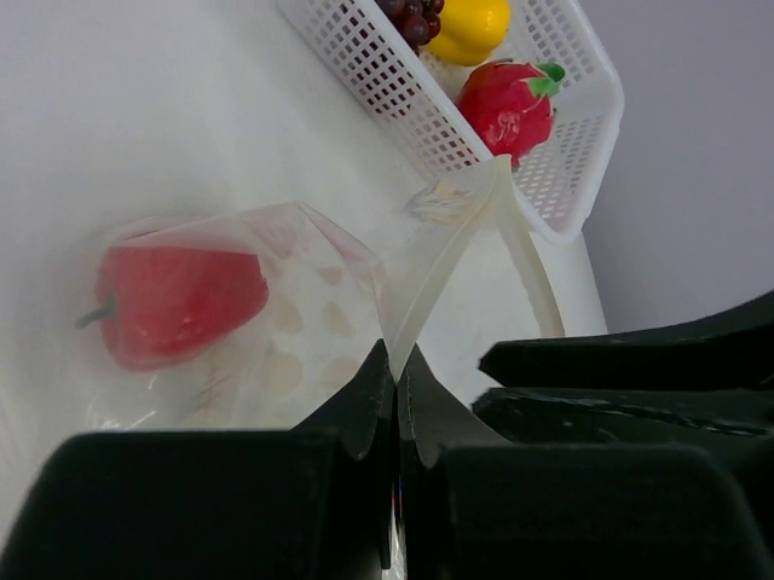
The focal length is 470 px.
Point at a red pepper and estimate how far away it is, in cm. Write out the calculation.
Position in the image: (171, 301)
Edge pixels: (172, 248), (172, 364)
Apparent size = 364 - 248 = 116 px
Physical size: about 7.1 cm
Depth = focal length * physical size / apparent size = 470 * 7.1 / 116 = 28.8 cm
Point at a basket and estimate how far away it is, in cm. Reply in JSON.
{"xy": [406, 93], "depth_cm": 36.3}
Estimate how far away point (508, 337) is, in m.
0.492
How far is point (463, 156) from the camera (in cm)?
38.4
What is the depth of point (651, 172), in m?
0.580
